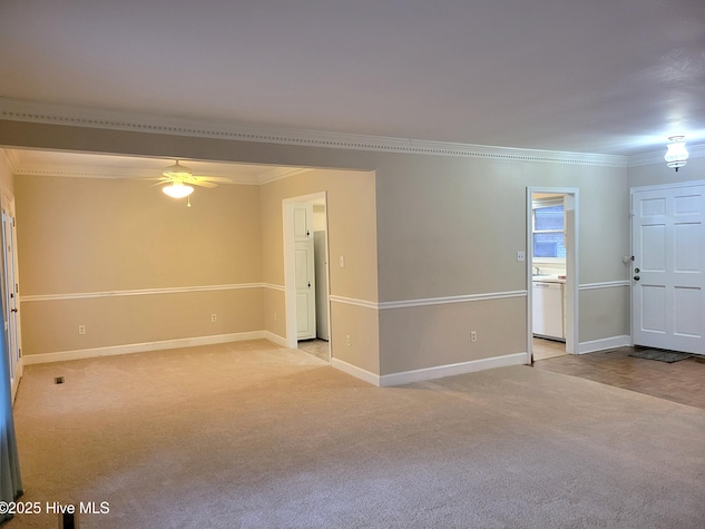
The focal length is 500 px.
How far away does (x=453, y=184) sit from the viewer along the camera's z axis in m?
5.43

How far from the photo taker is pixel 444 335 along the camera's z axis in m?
5.43

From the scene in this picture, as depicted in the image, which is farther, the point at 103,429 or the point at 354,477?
the point at 103,429

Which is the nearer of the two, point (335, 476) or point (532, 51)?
point (532, 51)

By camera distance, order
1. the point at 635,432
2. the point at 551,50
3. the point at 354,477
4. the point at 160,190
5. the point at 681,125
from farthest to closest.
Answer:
the point at 160,190, the point at 681,125, the point at 635,432, the point at 354,477, the point at 551,50

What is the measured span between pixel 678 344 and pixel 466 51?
211 inches

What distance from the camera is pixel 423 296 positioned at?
531 centimetres

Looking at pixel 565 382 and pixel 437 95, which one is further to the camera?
pixel 565 382

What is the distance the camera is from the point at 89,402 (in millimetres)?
4750

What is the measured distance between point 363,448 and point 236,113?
263 cm

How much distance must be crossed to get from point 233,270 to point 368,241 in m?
3.20

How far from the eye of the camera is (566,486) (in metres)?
2.96

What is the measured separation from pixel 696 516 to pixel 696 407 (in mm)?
2016

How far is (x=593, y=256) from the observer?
643cm

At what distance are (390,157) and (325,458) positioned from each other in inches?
116

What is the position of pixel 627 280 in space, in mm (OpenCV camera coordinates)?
(3673, 208, 6711)

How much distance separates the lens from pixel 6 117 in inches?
135

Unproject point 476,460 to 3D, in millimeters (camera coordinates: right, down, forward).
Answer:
(822, 1302, 3337)

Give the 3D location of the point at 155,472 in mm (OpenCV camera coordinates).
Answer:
(-1283, 1356, 3269)

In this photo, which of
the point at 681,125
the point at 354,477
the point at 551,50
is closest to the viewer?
the point at 551,50

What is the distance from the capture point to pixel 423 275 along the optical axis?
17.4ft

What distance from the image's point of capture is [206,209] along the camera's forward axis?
24.3ft

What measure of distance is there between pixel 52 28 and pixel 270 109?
1638mm
